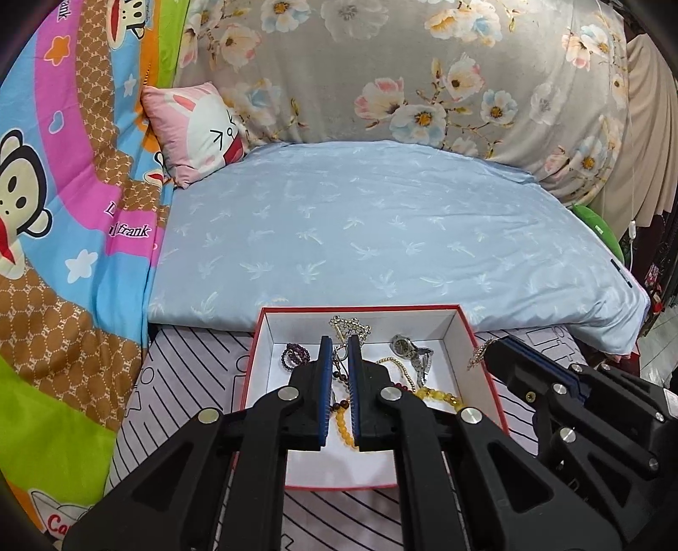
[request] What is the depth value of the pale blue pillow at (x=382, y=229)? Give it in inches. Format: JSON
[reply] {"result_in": 18.1}
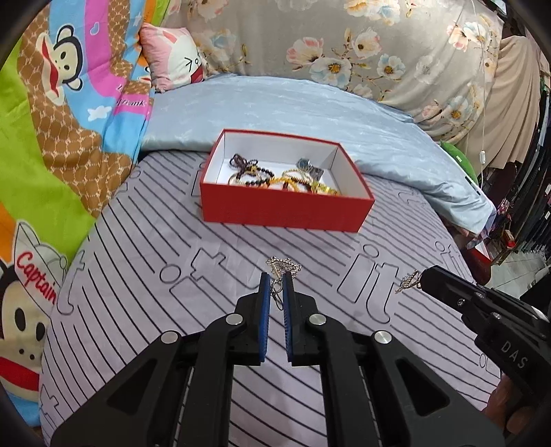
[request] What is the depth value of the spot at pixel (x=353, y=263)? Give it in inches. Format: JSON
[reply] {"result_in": 10.3}
